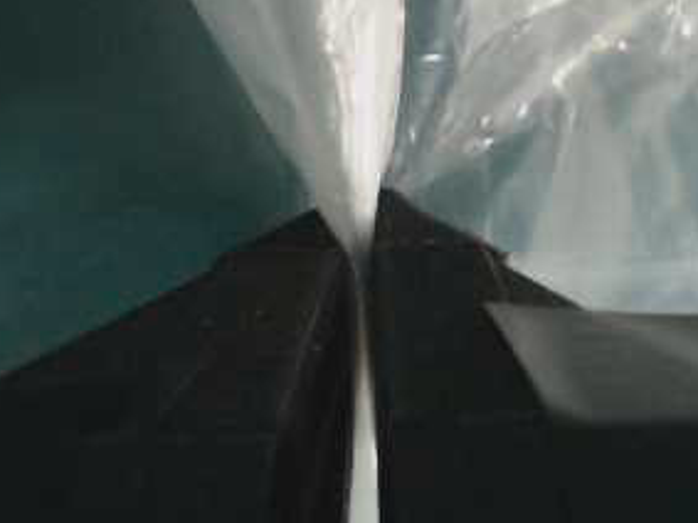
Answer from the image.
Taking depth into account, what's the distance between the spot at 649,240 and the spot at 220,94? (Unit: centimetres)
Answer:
6.2 cm.
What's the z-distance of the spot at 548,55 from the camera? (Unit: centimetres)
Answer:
18.3 cm.
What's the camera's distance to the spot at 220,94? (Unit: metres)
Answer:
0.163 m.
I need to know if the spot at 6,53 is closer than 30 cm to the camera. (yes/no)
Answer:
Yes.
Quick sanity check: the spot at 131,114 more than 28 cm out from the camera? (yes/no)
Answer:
No.
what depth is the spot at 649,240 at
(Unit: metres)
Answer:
0.195 m.
